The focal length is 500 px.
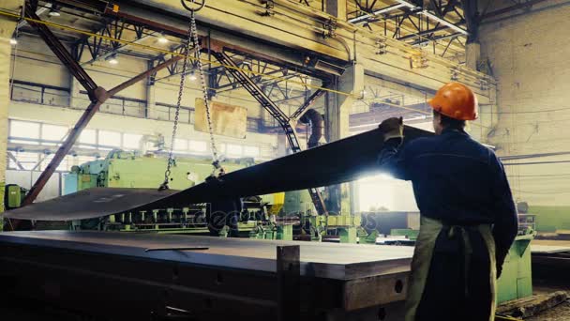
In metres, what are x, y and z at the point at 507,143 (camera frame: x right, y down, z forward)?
(6.80, -0.53, 15.18)

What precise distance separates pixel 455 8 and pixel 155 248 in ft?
44.9

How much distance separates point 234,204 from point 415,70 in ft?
27.4

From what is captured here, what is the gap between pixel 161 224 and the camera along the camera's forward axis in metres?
7.74

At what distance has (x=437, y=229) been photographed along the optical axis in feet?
6.86

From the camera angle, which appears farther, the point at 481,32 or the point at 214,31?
the point at 481,32

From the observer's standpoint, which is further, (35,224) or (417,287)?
(35,224)

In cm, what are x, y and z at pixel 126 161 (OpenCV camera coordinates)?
(-259, 2, 811)

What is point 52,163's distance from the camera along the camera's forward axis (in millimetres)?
7445

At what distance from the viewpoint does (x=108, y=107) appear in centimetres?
1875

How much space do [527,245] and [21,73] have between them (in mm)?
16660

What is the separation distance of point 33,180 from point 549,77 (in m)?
15.0

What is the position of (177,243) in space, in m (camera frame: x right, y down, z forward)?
(-0.68, 0.53, 3.16)

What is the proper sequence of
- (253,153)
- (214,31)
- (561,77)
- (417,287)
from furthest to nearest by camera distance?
(253,153), (561,77), (214,31), (417,287)

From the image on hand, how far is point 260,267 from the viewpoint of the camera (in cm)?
213

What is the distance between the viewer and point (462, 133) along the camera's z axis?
2203 mm

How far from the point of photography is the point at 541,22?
47.8 feet

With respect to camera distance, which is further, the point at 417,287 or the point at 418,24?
the point at 418,24

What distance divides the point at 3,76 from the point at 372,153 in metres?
5.56

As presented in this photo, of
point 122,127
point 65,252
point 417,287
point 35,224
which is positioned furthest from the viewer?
point 122,127

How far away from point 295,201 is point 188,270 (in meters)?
9.44

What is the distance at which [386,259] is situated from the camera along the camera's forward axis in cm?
217

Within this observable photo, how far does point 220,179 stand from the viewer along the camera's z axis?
348 cm
